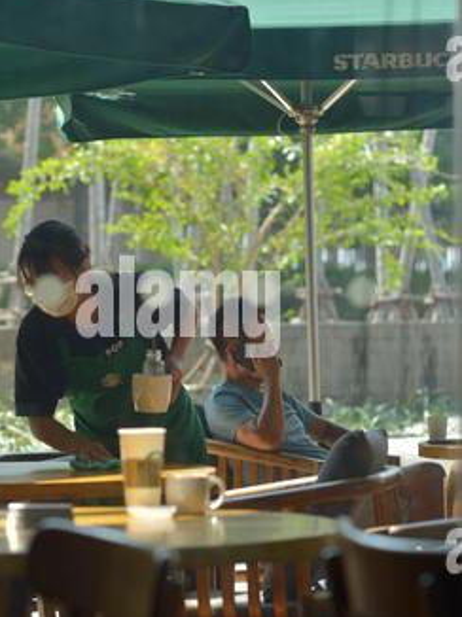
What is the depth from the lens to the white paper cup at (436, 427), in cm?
1188.0
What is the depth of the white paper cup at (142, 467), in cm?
675.3
